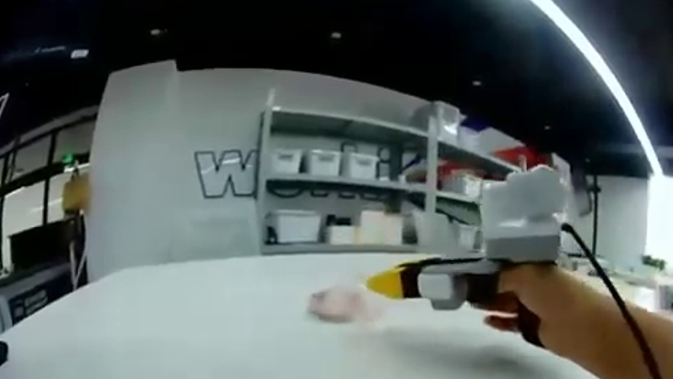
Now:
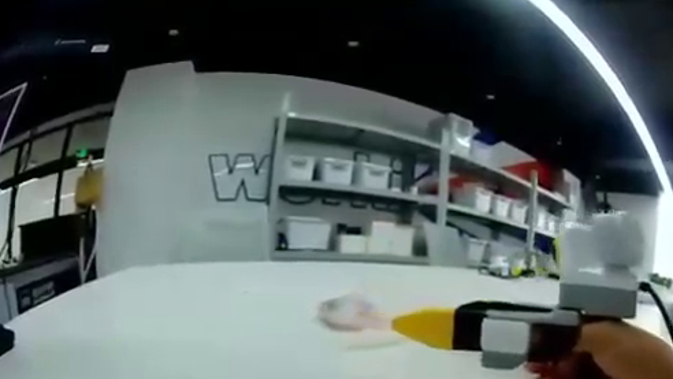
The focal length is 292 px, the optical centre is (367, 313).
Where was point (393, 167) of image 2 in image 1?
[380, 156]
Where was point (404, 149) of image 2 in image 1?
[391, 138]
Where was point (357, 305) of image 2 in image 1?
[348, 295]
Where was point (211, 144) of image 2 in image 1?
[197, 142]
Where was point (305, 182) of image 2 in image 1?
[293, 175]
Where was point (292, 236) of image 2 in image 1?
[281, 229]
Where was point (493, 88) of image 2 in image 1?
[479, 74]
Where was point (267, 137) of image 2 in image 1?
[253, 132]
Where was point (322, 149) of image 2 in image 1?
[308, 142]
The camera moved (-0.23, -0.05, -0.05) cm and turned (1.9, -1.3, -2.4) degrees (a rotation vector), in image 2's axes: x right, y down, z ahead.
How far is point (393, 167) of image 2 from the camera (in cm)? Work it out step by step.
Same point in image 1: (380, 156)
Lens distortion: too large to triangulate
Depth by eye ≈ 297.1 cm
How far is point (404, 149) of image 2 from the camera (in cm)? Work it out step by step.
Same point in image 1: (391, 138)
Lens distortion: too large to triangulate
Depth by eye ≈ 267.2 cm
